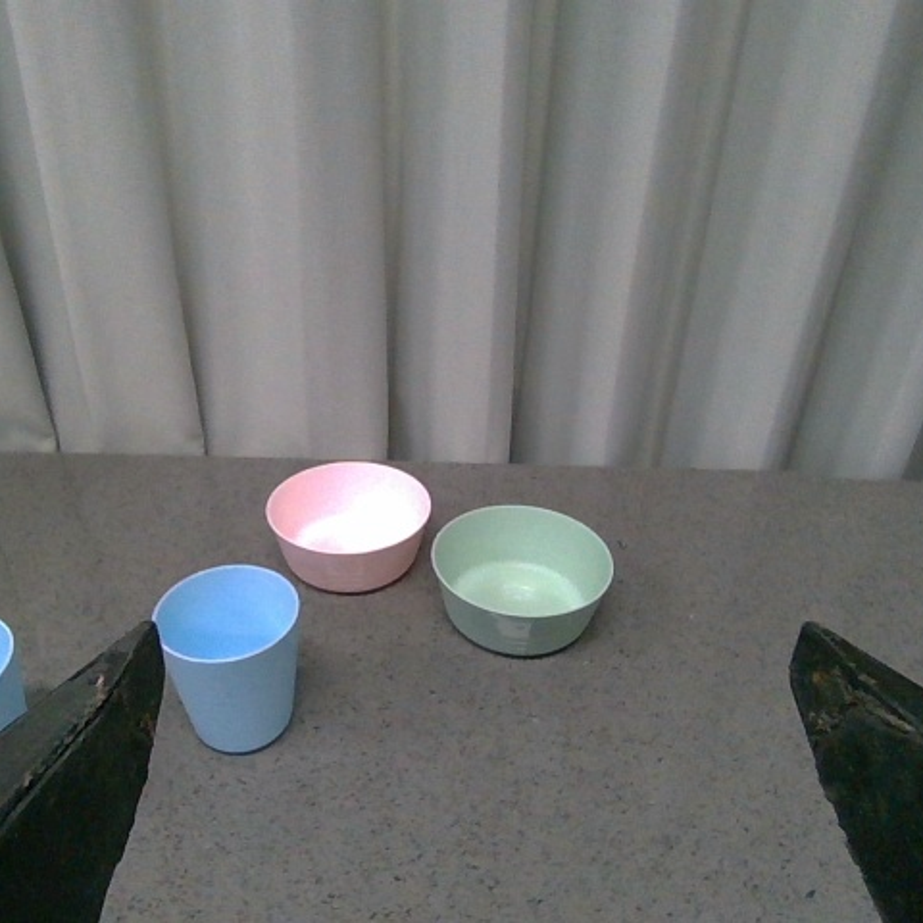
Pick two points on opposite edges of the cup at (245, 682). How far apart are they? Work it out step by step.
Real size ~ 10.2 cm
Opposite edges: (214, 567), (262, 746)
Size in pixels = sqrt((262 - 214)**2 + (746 - 567)**2) = 185 px
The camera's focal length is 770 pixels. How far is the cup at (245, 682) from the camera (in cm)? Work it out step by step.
Distance = focal length * real size / size in pixels = 770 * 10.2 / 185 = 42.5 cm
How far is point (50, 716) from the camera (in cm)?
7.9
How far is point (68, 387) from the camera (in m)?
0.697
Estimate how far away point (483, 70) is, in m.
0.539
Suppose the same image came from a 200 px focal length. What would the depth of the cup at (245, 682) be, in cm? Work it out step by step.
Distance = focal length * real size / size in pixels = 200 * 10.2 / 185 = 11.0 cm
